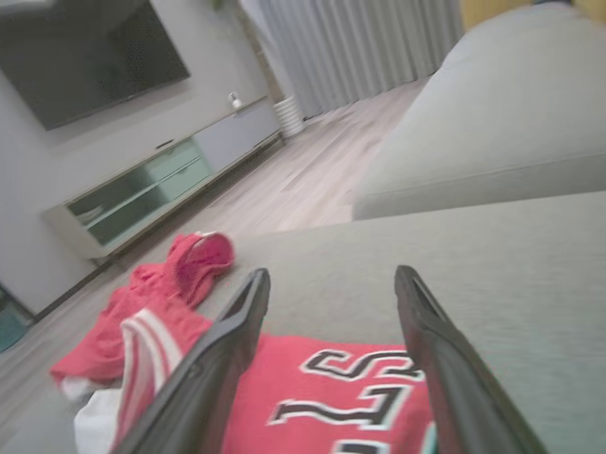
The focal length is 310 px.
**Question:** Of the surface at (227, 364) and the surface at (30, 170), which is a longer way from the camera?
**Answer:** surface at (30, 170)

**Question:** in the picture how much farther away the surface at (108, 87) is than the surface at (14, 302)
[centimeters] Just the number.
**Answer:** 44

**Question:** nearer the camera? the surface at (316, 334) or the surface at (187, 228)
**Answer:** surface at (316, 334)

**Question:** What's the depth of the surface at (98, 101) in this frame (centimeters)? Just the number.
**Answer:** 221

